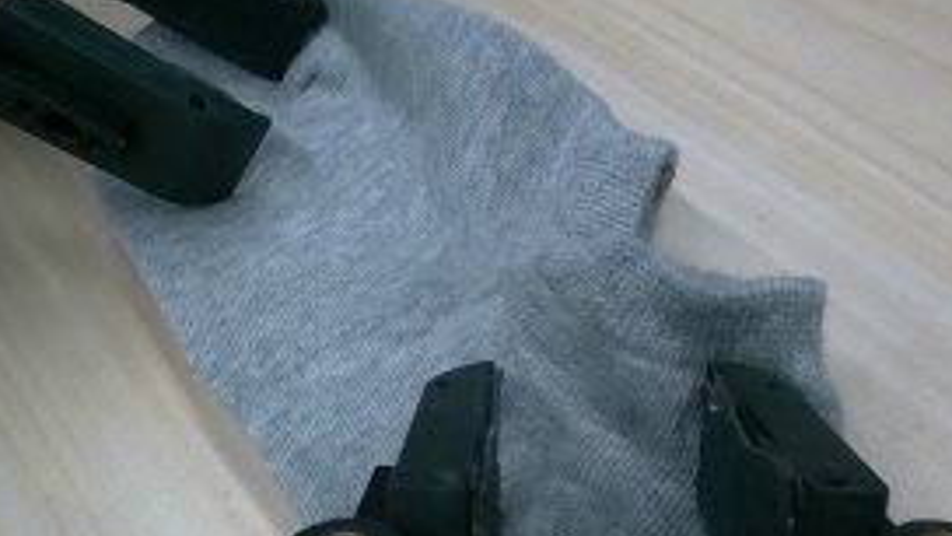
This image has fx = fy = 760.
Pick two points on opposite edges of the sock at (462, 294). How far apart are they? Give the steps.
Physical size ≈ 7.2 cm
Endpoints: (288, 492), (615, 121)
Apparent size = sqrt((615 - 288)^2 + (492 - 121)^2) = 495 px
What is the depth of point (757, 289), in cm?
9.4
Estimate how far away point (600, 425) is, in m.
0.100
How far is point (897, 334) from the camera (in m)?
0.124
